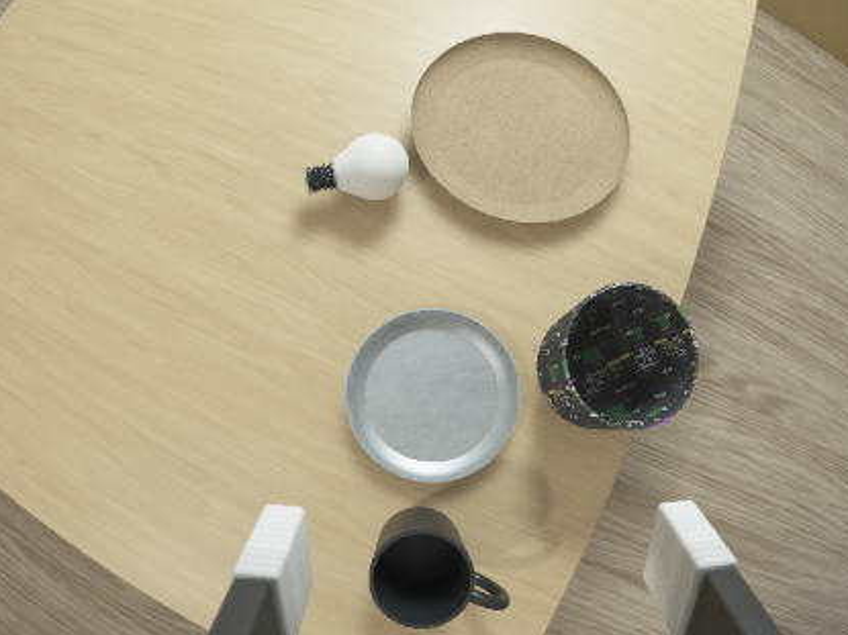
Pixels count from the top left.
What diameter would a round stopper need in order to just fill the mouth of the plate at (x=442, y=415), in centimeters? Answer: approx. 14 centimetres
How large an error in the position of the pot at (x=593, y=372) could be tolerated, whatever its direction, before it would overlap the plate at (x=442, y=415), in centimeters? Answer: approx. 2 centimetres
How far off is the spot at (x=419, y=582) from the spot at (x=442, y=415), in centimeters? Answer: approx. 14 centimetres
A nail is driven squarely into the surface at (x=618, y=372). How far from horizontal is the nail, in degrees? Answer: approx. 90°
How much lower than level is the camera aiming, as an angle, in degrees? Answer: approx. 79°
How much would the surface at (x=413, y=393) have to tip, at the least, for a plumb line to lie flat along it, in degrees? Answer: approx. 90°
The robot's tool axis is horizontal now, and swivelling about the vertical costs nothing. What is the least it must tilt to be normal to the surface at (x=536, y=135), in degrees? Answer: approx. 90°
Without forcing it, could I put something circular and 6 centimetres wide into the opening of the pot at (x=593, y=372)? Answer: yes
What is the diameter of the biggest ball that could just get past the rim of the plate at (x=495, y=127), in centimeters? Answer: approx. 20 centimetres
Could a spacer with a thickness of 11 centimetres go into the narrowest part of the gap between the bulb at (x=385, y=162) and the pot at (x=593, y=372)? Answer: yes
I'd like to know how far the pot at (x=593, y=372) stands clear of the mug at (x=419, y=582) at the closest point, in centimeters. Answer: approx. 12 centimetres
